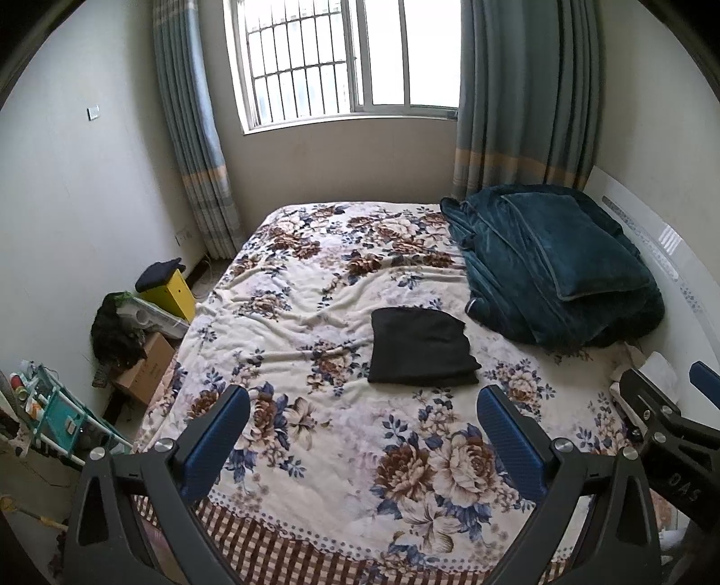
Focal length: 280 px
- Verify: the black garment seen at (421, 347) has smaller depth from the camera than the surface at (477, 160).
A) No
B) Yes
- B) Yes
